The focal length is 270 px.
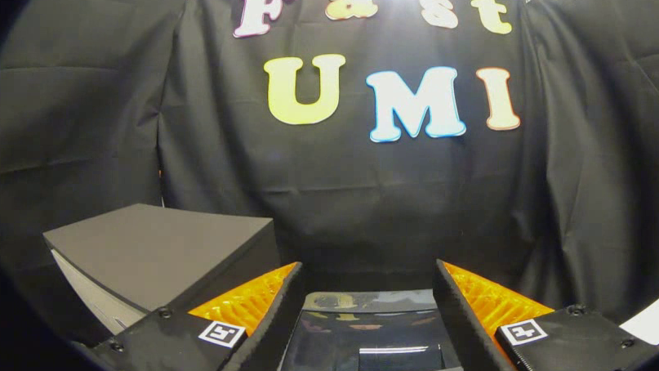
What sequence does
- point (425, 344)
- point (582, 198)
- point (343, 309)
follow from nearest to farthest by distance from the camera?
point (425, 344) < point (343, 309) < point (582, 198)

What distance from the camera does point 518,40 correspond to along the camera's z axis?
32.68 inches

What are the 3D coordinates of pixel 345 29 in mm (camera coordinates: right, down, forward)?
(38, -764, 963)

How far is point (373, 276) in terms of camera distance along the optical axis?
3.341ft

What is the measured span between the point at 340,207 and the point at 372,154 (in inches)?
10.24

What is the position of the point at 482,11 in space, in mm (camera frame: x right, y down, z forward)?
(694, -957, 854)

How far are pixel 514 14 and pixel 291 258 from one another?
5.645 feet

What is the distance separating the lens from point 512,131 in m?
0.879

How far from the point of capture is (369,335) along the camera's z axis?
0.400m

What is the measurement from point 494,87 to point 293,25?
0.930 metres

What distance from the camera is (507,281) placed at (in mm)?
948

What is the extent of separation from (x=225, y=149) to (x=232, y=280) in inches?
33.67

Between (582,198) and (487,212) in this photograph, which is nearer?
(582,198)

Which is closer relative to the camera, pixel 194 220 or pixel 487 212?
pixel 194 220

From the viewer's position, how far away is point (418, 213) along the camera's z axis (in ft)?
3.131

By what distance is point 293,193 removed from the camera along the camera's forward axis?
1039mm

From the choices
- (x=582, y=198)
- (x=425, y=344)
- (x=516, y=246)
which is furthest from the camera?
(x=516, y=246)

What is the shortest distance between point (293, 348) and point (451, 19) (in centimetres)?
140.5

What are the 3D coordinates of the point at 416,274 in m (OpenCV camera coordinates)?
(0.333, 0.423, 0.987)

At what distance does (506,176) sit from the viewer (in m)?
0.898

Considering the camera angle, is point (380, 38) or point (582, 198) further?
point (380, 38)

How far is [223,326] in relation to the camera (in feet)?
0.253

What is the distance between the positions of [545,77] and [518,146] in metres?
0.389
